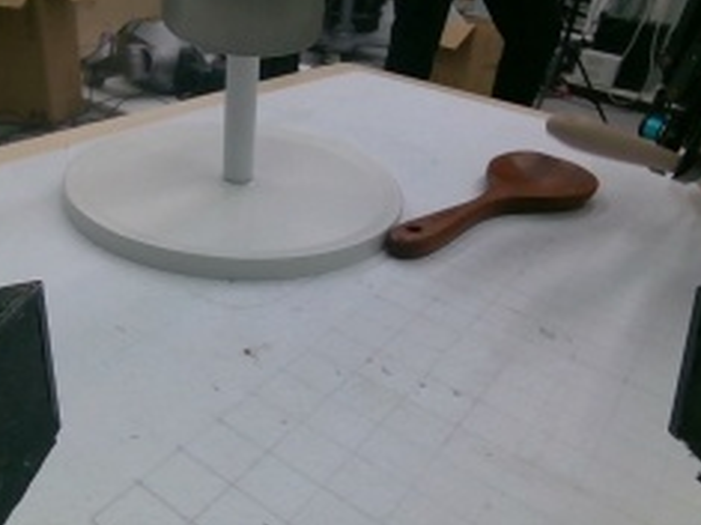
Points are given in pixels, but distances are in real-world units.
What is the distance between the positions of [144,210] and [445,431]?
0.670 ft

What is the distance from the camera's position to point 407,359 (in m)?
0.287

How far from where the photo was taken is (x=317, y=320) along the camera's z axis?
30.3 centimetres

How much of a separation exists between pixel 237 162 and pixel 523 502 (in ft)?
0.838

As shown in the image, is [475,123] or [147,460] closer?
[147,460]

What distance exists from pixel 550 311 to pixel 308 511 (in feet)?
0.602

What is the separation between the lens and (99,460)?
0.698ft

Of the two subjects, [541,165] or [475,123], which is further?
[475,123]

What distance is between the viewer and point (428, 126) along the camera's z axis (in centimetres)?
59.0

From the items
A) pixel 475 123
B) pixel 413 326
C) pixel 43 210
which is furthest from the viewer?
pixel 475 123

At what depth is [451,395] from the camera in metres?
0.270

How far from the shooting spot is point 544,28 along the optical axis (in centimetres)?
166.3

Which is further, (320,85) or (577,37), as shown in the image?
(577,37)

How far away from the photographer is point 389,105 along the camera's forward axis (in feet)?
2.095

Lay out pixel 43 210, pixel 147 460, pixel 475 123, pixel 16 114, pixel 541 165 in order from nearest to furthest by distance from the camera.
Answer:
pixel 147 460
pixel 43 210
pixel 541 165
pixel 475 123
pixel 16 114

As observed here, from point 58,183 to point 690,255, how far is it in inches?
15.76

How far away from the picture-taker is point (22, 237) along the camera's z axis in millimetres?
331

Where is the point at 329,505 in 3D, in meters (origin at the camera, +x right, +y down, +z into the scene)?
(-0.007, 0.080, 0.212)

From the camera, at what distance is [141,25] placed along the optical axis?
8.201 ft

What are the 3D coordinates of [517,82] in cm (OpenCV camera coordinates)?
(43.8, -47.7, 176.1)

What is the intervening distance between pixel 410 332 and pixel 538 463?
0.283 feet

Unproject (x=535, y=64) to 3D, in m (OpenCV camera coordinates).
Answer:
(0.475, -0.513, 1.726)

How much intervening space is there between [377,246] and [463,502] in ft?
0.565
